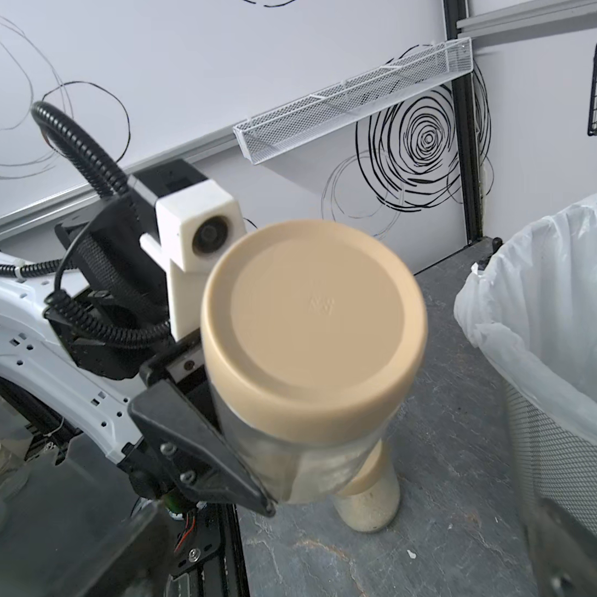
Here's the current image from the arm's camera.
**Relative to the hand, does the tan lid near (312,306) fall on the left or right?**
Easy: left.

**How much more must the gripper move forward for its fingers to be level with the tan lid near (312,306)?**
Approximately 2.0 in.

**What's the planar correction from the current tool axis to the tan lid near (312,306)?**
It's 0.6 in to the left and 1.3 in up in the gripper's frame.

